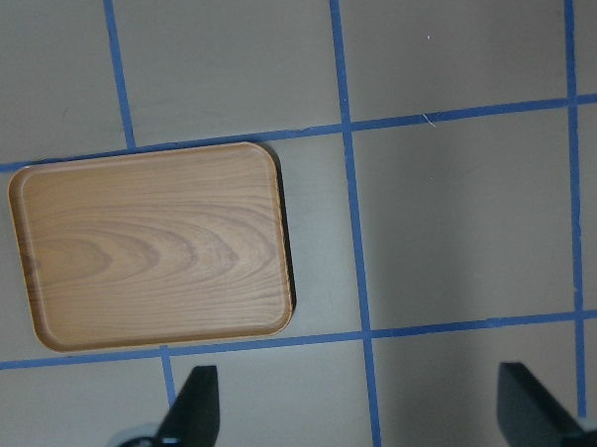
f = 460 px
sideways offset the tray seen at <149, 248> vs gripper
213 millimeters left
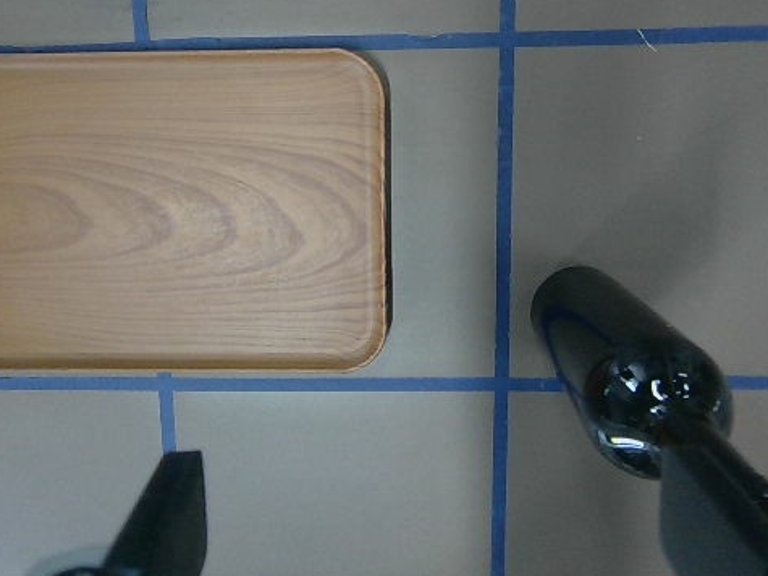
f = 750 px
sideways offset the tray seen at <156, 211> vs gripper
164 millimeters left
